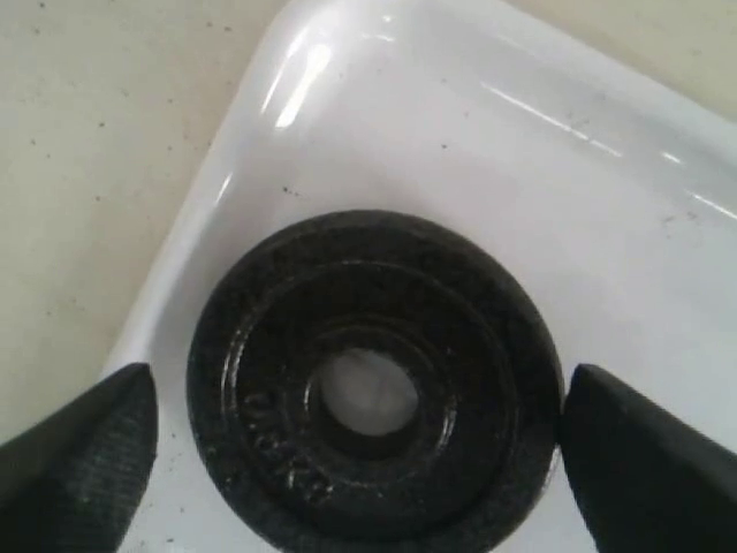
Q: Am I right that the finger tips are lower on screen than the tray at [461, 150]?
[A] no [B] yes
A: [B] yes
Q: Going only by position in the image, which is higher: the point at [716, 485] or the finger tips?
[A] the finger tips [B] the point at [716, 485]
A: [A] the finger tips
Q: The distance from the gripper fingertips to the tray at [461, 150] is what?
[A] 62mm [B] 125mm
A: [A] 62mm
